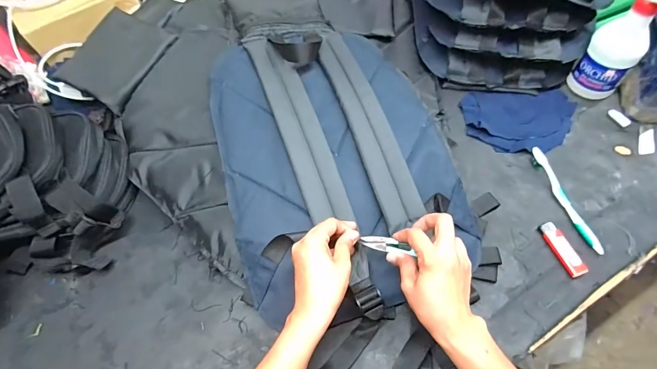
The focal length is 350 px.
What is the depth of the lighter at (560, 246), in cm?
47.9
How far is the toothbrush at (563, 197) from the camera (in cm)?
51.1
